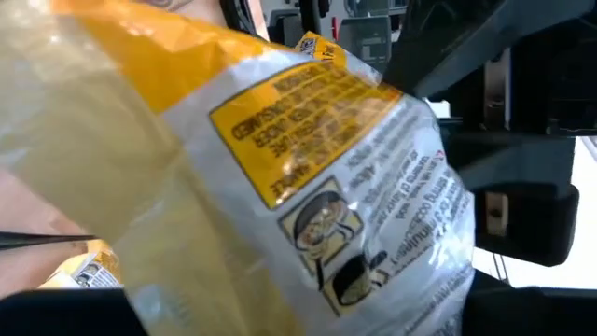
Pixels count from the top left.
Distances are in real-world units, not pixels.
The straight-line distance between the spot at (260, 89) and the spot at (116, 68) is 0.030 meters.
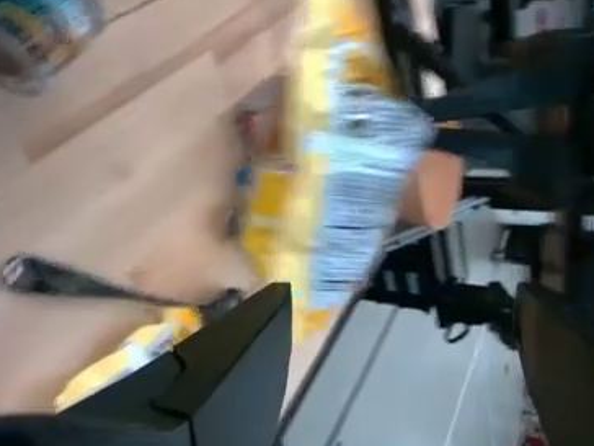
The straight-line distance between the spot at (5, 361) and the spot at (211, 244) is 0.154 meters.
